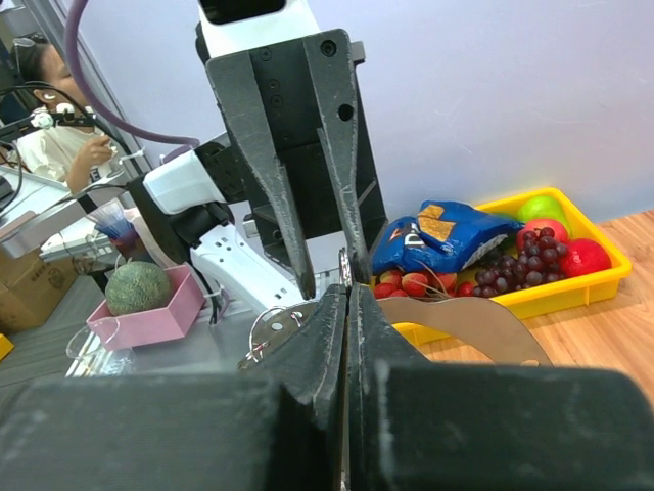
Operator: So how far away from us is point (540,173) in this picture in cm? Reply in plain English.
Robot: The depth of point (540,173) is 75.2 cm.
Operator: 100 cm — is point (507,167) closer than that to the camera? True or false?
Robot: True.
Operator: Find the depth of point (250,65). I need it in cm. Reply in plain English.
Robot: As far as I can tell, point (250,65) is 20.3 cm from the camera.
